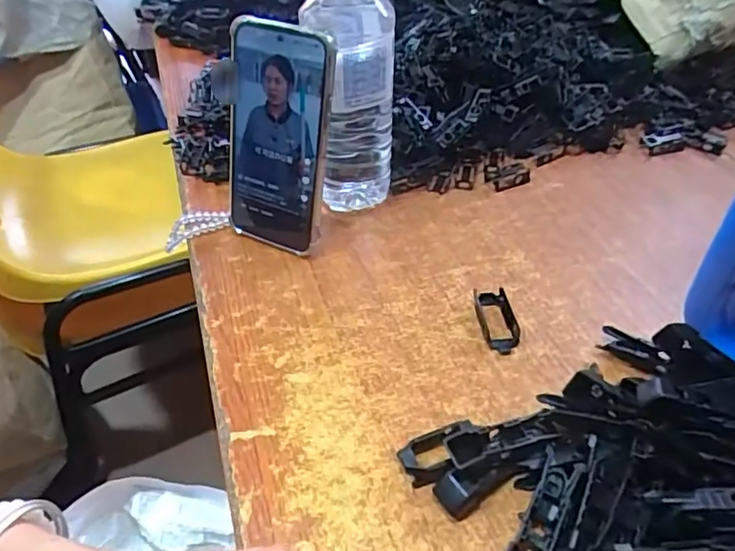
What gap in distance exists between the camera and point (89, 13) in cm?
99.2

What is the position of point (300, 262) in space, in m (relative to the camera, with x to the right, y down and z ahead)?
(-0.054, -0.010, 0.442)

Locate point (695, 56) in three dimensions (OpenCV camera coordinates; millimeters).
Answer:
(358, -240, 622)

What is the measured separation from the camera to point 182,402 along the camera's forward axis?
3.385 feet

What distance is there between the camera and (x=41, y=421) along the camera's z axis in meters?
0.64

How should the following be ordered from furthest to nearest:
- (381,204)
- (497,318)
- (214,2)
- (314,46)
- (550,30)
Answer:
(214,2)
(550,30)
(381,204)
(497,318)
(314,46)

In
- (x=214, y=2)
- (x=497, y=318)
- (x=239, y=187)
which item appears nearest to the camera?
(x=497, y=318)

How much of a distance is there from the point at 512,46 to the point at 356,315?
1.171 feet

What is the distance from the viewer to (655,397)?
1.049 ft

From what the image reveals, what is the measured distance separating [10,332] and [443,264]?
536mm

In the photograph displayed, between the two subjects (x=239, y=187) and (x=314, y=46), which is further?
(x=239, y=187)

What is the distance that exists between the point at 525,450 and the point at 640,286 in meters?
0.19

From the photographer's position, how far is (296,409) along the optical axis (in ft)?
1.15

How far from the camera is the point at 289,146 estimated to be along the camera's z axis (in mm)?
403

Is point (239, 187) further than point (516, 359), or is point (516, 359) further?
point (239, 187)

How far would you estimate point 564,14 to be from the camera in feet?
2.15

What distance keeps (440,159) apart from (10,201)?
23.12 inches

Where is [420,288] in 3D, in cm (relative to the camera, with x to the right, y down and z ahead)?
(3.9, 0.9, 42.4)

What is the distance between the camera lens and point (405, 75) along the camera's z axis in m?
0.55

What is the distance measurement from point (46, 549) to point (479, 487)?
0.21 m

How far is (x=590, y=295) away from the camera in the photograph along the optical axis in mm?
420

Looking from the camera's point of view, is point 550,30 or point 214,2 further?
point 214,2

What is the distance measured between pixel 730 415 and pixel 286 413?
0.792 ft
